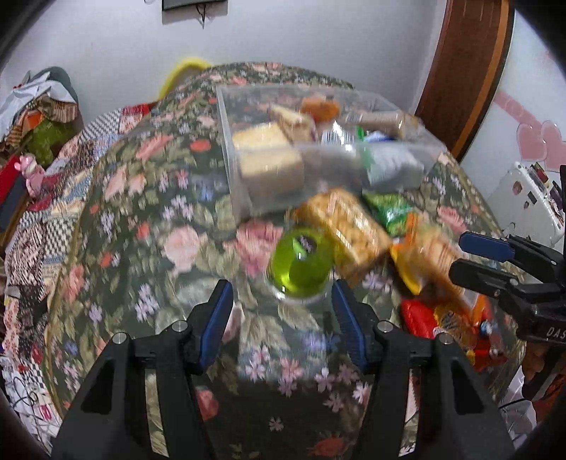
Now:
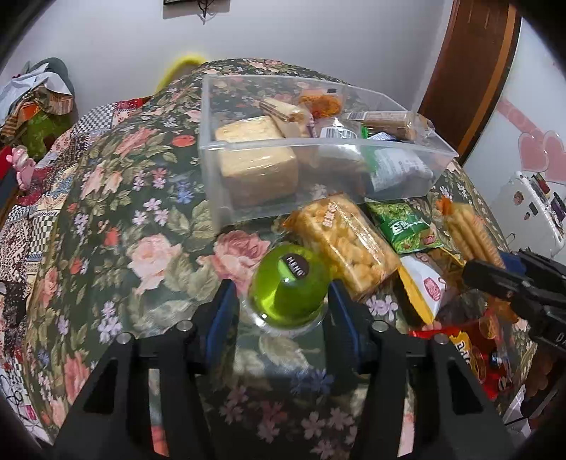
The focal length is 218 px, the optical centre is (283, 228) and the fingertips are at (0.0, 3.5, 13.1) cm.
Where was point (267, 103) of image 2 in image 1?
[274, 110]
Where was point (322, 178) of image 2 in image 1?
[324, 175]
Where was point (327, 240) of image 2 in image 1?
[330, 224]
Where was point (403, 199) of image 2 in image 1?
[397, 190]
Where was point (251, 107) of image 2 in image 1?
[257, 110]
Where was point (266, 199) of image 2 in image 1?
[278, 193]
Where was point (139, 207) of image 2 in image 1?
[167, 204]
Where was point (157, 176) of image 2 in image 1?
[181, 176]
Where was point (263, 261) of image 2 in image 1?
[280, 242]
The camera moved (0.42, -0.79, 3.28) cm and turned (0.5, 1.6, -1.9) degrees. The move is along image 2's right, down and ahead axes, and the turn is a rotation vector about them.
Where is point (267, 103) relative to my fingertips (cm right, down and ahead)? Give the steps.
Match in image 1: (274, 110)
Lens distortion: too large to triangulate
Depth by eye ~ 19.3 cm
Right of the camera ~ -1.6 cm
Down from the camera ~ -12.6 cm
Offset = (right, down, depth) - fingertips = (-1.6, -12.6, 19.3) - (0.0, 3.5, 13.1) = (-1.6, -16.1, 6.2) cm
If I closed now, would that point be between the fingertips? no
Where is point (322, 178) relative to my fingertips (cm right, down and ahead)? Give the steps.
Match in image 1: (324, 175)
Lens distortion: small
Without the rotation = (324, 175) rotated by (-0.5, -1.6, 1.9) degrees = (319, 179)
Shift in x = 319 - 322 = -3 px, too small to triangulate
Depth by eye ~ 15.2 cm
Right of the camera = (x - centre x) * depth / focal length = (322 - 283) * 15.2 / 218 = 2.7 cm
Down from the camera = (y - centre y) * depth / focal length = (178 - 228) * 15.2 / 218 = -3.5 cm
Offset = (right, down, depth) - fingertips = (2.7, -3.5, 15.2) - (0.0, 3.5, 13.1) = (2.7, -7.0, 2.1) cm
If I closed now, would that point be between the fingertips? no
